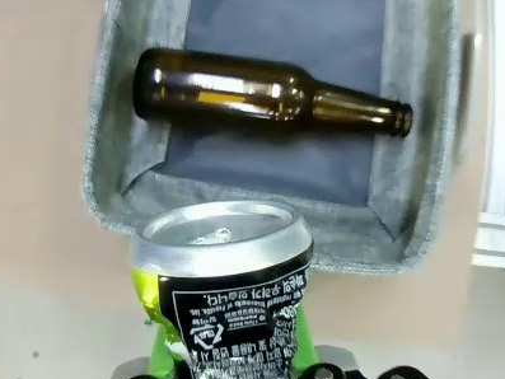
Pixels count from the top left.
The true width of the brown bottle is 4.4 cm.
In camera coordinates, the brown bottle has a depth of 29.8 cm.
